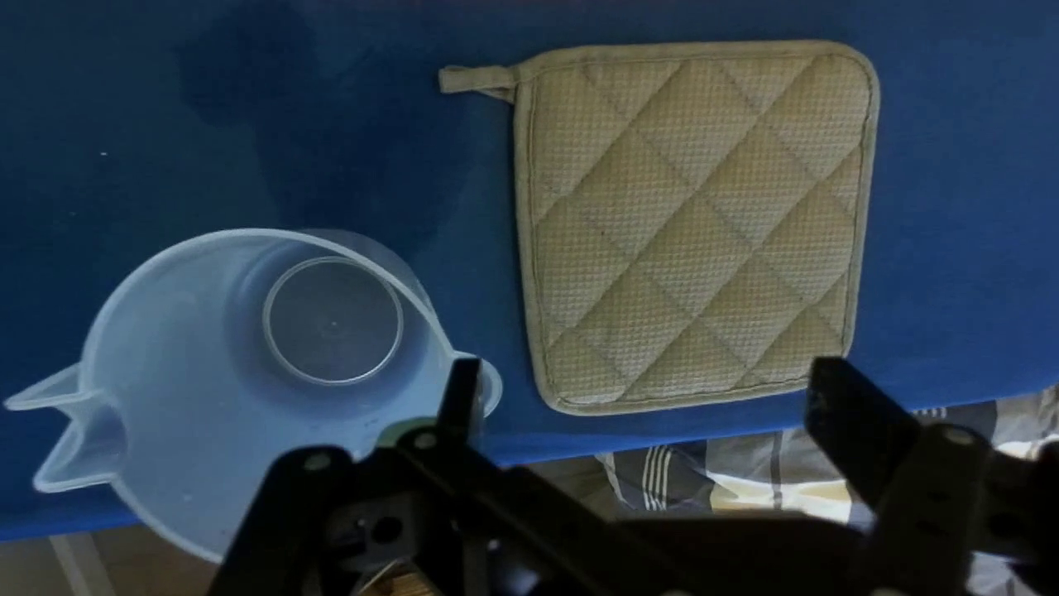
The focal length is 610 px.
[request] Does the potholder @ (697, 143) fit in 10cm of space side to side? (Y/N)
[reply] N
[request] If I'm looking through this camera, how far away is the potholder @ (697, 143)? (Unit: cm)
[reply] Around 33.7cm
